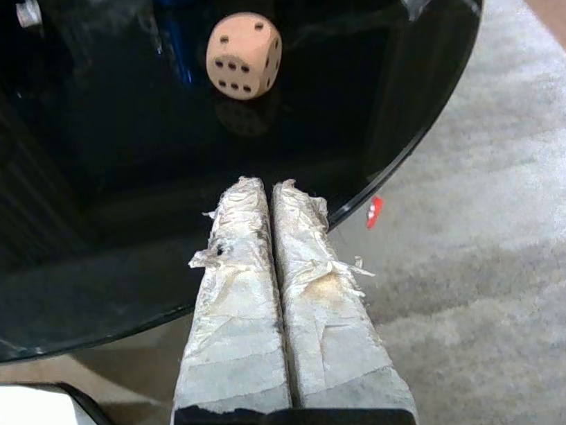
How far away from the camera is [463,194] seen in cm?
84.8

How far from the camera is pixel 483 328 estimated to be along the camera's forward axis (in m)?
0.72

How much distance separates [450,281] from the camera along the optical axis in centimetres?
76.2

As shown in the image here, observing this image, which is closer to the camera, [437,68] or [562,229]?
[437,68]

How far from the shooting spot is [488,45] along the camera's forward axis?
1045mm

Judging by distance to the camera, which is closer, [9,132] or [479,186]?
[9,132]

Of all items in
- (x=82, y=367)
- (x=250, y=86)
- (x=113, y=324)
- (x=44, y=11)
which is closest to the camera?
(x=113, y=324)

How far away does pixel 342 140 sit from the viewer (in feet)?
1.19

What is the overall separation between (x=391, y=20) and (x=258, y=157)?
195 mm

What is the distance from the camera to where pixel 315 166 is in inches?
13.78

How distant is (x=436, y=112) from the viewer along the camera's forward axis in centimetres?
38.0

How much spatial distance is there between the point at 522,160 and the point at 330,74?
63.1 centimetres

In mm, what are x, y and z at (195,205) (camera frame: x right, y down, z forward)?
(-67, -5, 330)

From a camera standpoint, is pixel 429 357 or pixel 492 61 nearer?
pixel 429 357

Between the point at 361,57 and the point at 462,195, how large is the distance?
0.52m

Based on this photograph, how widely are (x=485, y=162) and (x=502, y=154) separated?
0.04 metres

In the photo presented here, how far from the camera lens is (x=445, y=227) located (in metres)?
0.81

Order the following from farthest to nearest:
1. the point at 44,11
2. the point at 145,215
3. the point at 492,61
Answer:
the point at 492,61 > the point at 44,11 > the point at 145,215

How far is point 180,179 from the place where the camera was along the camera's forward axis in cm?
34.3

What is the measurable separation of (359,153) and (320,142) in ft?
0.10

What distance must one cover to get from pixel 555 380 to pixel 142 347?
62.5 cm

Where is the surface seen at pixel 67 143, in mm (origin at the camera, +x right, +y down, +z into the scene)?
(-186, -60, 364)

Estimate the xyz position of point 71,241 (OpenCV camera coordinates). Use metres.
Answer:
(-0.158, 0.022, 0.314)
